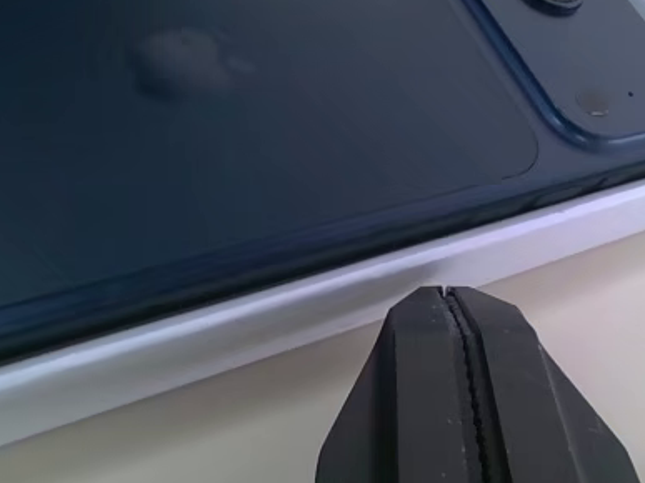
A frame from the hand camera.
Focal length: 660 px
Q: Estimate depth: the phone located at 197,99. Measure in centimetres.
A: 10.7
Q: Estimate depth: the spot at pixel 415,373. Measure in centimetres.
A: 6.9
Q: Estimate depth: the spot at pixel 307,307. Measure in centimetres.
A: 9.8
